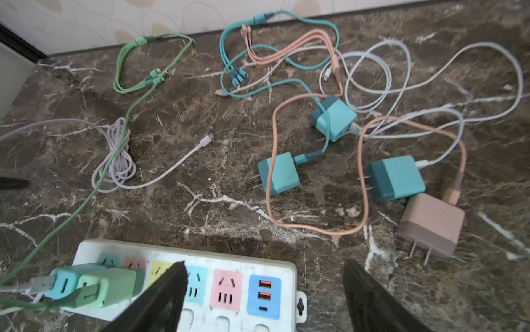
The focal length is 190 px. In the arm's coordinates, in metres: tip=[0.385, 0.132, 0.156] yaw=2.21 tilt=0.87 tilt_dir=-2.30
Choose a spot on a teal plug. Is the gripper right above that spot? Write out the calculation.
Teal plug: at (396, 180)
Spot straight below the gripper: (290, 254)
Gap right in the image: about 0.121 m
Gap up in the image: about 0.069 m
Image right, in the arm's axes = (cos(yaw), sin(yaw)) = (cos(2.21), sin(2.21)) = (-0.597, 0.803)
Image up, in the arm's axes = (-sin(yaw), cos(yaw)) = (-0.803, -0.597)
Move = gap right * image right + gap up * image up = 0.121 * (-0.597, 0.803) + 0.069 * (-0.803, -0.597) = (-0.128, 0.056) m
Goal = tip + move = (0.385, 0.132) + (-0.128, 0.056) = (0.257, 0.188) m
Length of the move = sqrt((-0.128)^2 + 0.056^2) = 0.140 m
Lined up (within 0.02 m)? 0.140 >= 0.02, so no
